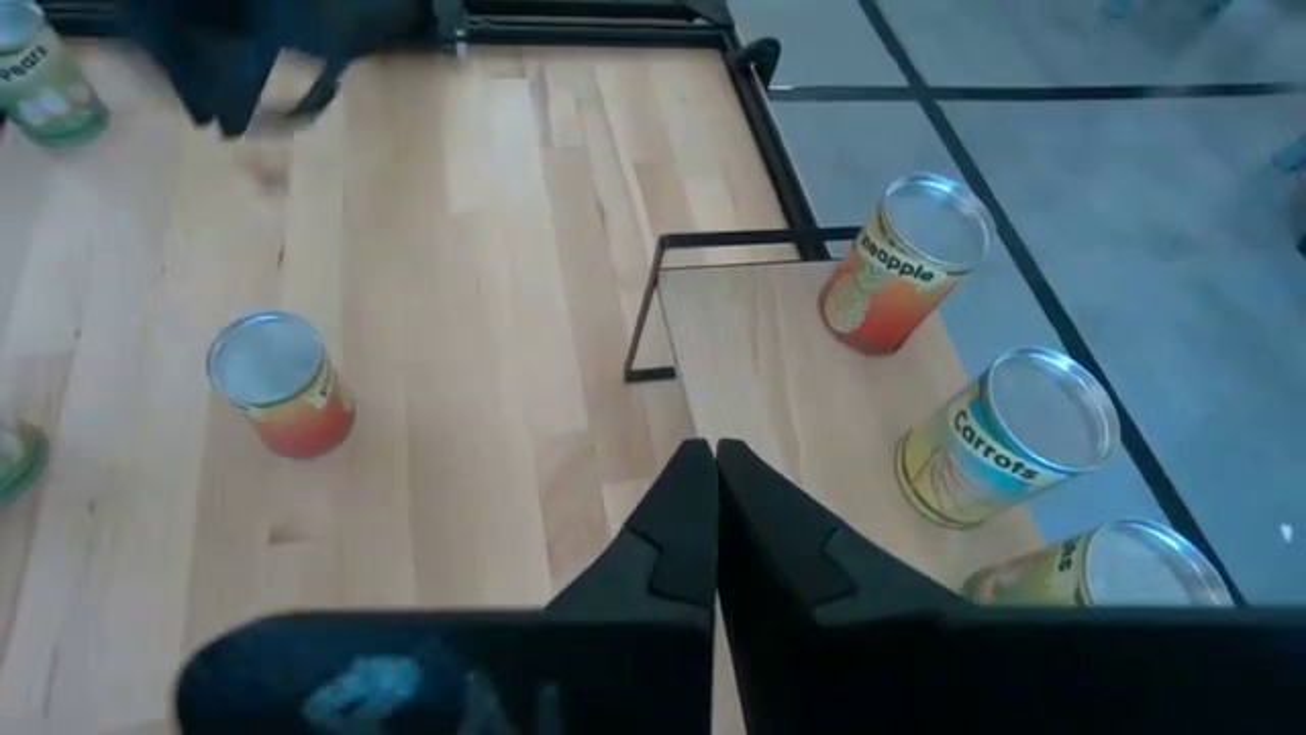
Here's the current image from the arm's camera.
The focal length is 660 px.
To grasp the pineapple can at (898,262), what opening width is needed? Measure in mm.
roughly 63 millimetres
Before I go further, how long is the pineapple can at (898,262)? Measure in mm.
roughly 115 millimetres
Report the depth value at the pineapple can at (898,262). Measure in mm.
roughly 372 millimetres
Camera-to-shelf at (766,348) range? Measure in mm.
roughly 429 millimetres
